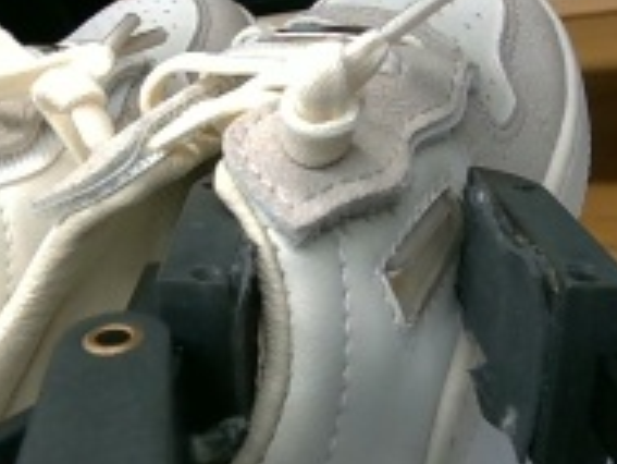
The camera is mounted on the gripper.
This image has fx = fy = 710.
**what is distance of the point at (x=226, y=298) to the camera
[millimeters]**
Roughly 72 millimeters

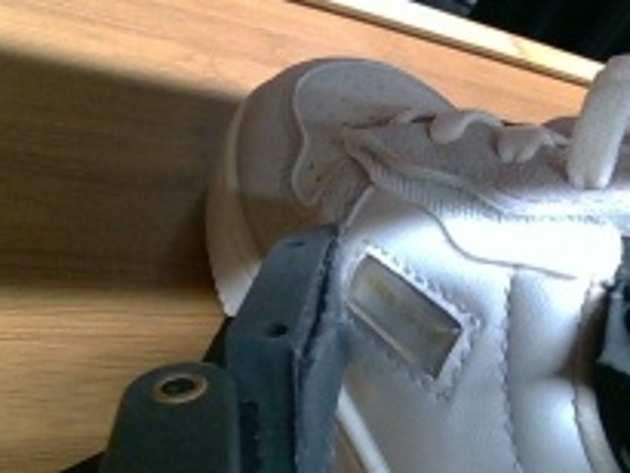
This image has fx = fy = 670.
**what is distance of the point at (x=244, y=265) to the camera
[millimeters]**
Roughly 126 millimeters

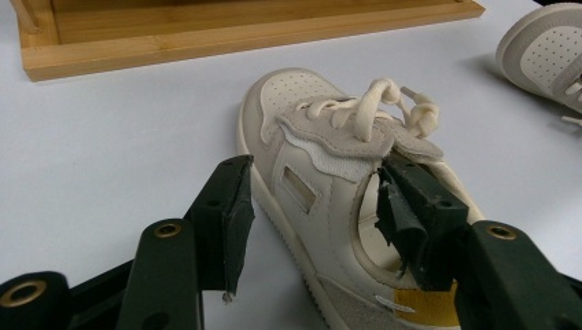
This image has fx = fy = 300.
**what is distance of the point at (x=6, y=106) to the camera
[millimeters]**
Roughly 166 millimeters

